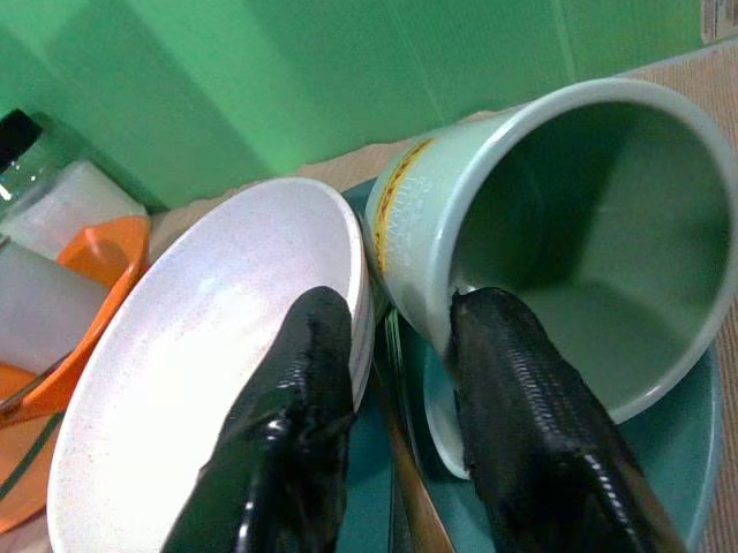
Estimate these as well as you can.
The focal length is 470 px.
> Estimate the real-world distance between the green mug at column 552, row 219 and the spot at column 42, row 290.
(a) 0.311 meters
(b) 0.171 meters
a
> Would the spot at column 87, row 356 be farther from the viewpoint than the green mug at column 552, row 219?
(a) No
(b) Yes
b
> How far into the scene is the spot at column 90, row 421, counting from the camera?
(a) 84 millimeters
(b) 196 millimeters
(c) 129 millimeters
b
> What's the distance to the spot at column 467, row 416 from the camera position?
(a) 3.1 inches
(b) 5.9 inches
a
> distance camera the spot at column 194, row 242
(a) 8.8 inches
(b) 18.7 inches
a
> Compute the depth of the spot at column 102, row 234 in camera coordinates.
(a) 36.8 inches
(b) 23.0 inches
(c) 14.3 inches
c
